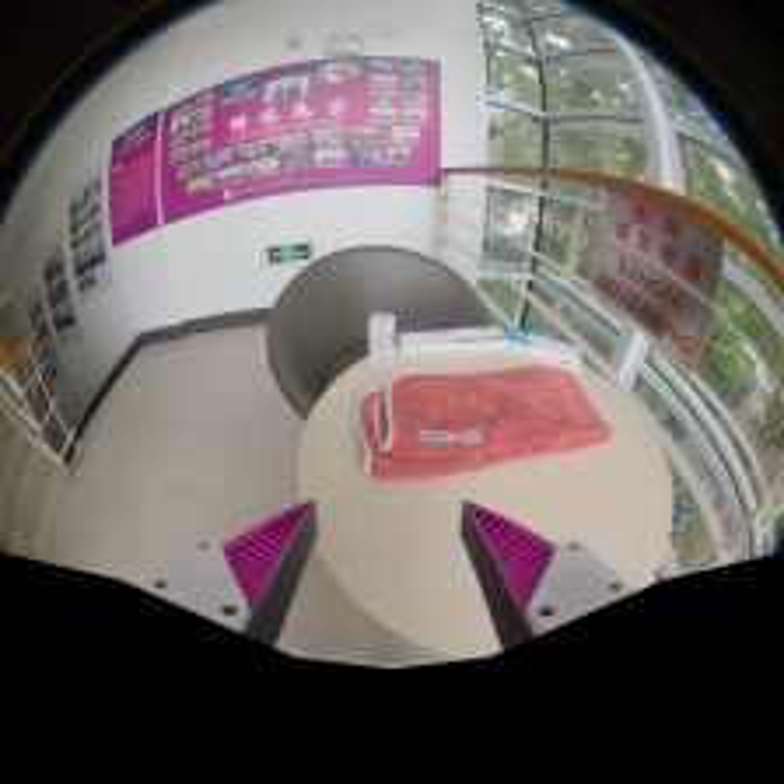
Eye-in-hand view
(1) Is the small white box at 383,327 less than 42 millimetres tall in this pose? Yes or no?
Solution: no
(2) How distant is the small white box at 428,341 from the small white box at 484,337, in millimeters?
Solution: 117
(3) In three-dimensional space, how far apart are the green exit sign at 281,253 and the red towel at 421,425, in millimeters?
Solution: 2188
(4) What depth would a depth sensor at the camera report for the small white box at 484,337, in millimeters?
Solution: 592
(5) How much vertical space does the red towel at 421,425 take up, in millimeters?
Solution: 31
